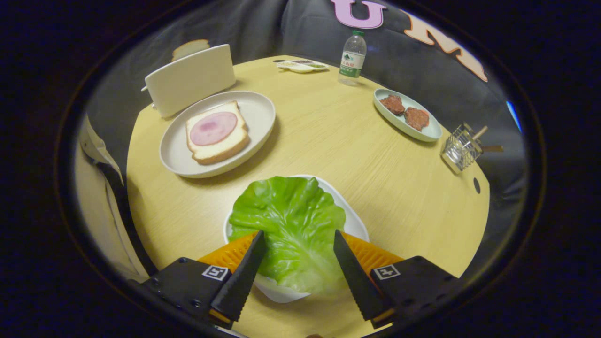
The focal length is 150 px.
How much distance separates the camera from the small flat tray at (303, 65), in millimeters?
413
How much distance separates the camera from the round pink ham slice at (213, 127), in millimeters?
203
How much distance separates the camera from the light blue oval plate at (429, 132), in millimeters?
278
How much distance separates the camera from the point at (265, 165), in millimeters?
211
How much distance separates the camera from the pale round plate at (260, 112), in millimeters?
247
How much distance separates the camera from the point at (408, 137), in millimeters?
278
